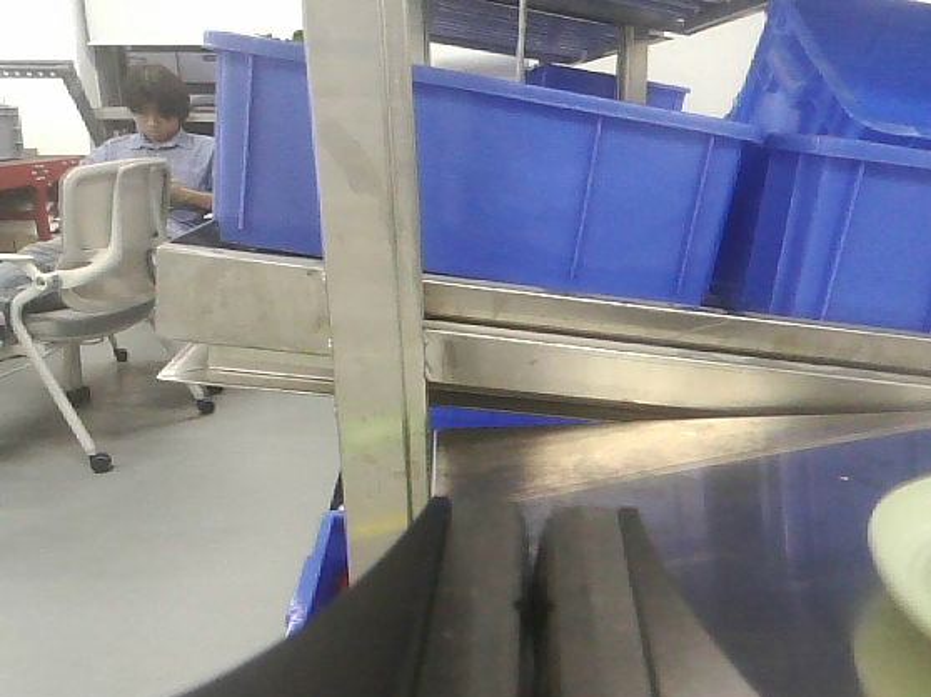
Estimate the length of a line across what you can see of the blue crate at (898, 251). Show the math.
Real size: about 14.5 cm
Endpoints: (889, 326), (911, 149)
Size in pixels = sqrt((911 - 889)^2 + (326 - 149)^2) = 178 px
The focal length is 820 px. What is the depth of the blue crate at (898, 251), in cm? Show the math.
Distance = focal length * real size / size in pixels = 820 * 14.5 / 178 = 66.8 cm
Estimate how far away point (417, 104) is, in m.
0.670
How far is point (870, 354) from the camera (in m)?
0.673
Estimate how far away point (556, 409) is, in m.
0.613
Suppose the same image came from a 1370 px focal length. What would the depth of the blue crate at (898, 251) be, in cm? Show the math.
Distance = focal length * real size / size in pixels = 1370 * 14.5 / 178 = 111.6 cm
